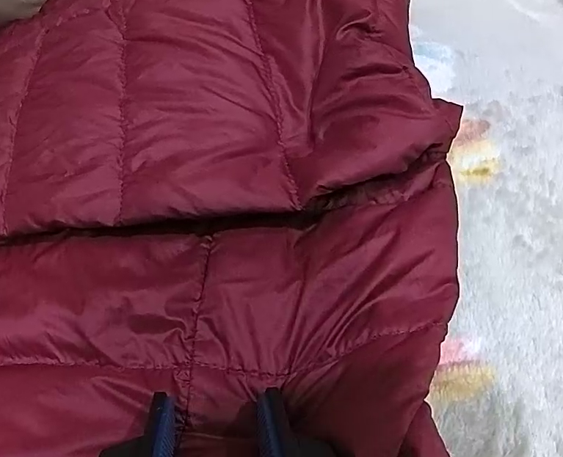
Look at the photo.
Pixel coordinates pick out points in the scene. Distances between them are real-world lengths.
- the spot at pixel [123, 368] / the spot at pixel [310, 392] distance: 56 mm
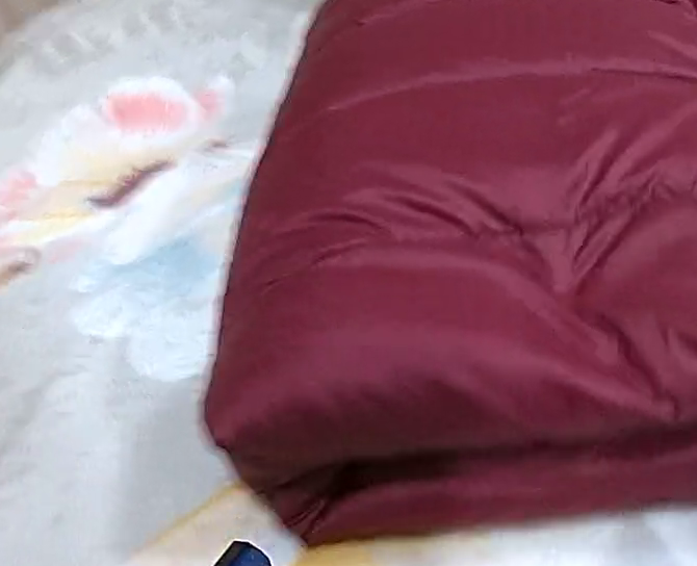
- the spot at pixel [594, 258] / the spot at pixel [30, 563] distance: 188 mm
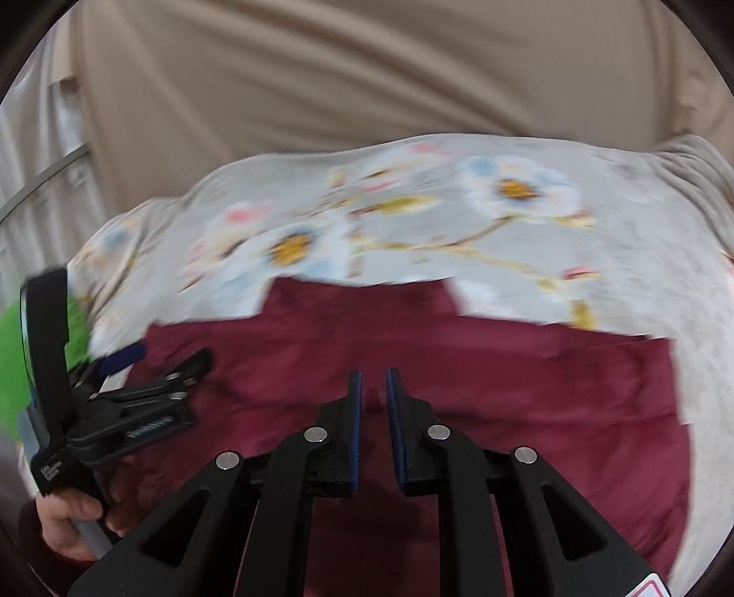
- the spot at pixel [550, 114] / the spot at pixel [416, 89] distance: 241 mm
